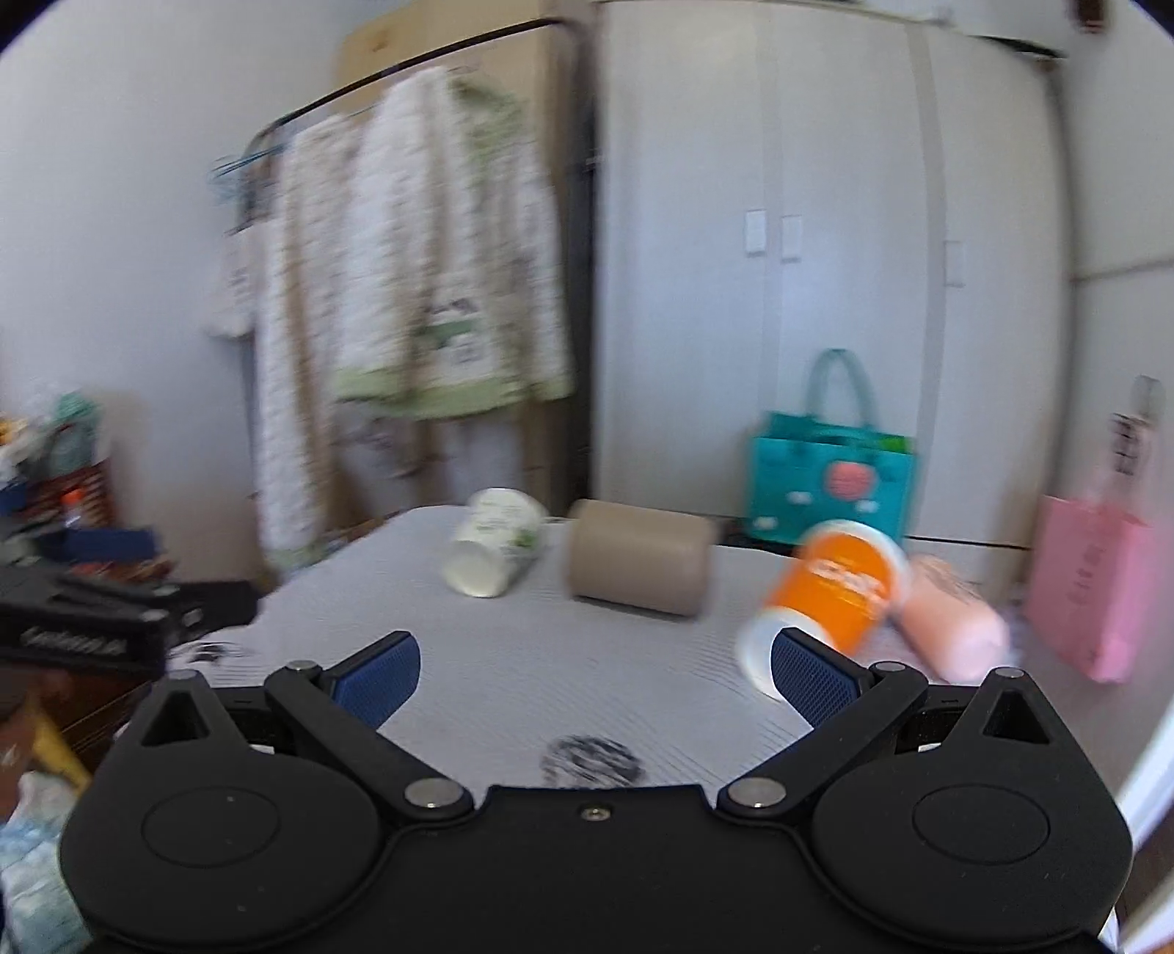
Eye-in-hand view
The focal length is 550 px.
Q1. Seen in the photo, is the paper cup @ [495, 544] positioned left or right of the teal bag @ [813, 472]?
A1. left

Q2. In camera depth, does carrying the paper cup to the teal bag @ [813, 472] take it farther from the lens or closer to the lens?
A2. farther

